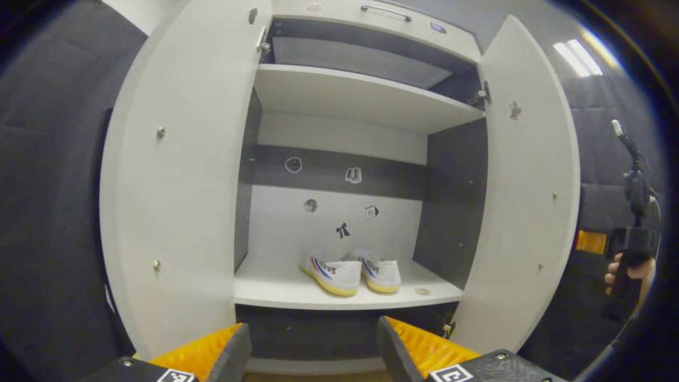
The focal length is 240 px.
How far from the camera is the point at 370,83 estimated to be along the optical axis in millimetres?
458

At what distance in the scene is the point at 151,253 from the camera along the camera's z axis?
0.406 feet

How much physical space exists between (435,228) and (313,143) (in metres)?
0.473

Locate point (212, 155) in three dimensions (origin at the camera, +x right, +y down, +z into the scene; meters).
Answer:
(-0.146, -0.049, 0.244)

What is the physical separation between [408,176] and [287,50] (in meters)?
0.578

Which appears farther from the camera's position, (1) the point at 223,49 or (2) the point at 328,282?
(2) the point at 328,282

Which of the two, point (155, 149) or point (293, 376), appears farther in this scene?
point (293, 376)

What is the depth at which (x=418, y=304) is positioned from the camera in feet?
1.511

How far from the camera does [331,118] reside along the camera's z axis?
0.698 m

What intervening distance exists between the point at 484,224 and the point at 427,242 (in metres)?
0.266

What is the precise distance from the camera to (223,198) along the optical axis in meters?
0.308

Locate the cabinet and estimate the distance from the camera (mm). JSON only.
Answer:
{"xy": [356, 96], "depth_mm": 530}

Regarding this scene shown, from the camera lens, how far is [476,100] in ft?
1.679

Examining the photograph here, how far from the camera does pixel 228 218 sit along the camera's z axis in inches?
13.57

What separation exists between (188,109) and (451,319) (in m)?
0.704

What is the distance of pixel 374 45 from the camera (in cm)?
52.2

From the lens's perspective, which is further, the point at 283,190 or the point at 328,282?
the point at 283,190

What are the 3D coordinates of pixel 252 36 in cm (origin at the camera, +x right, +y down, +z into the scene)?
(-12.9, -29.0, 28.8)
